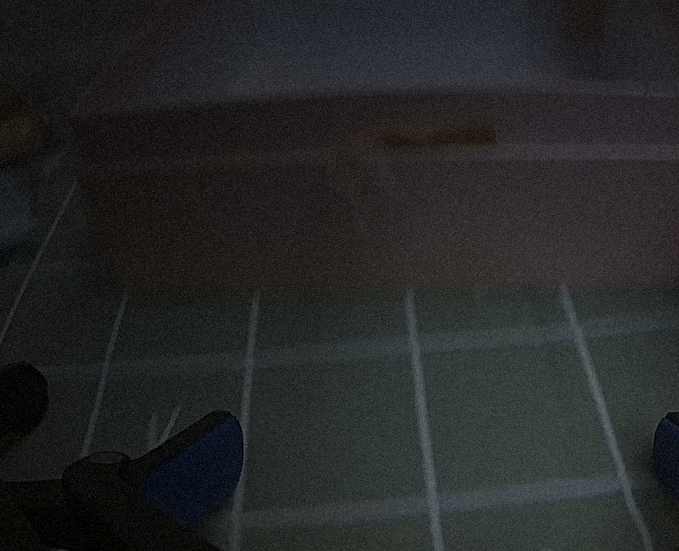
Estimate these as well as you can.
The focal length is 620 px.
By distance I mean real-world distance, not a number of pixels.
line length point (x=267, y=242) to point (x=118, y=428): 68 mm
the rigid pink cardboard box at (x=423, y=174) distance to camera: 160 mm
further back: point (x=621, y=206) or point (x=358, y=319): Point (x=358, y=319)
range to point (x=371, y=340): 179 mm
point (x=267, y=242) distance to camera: 182 mm
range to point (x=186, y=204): 174 mm
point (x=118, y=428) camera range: 166 mm
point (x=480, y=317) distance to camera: 180 mm
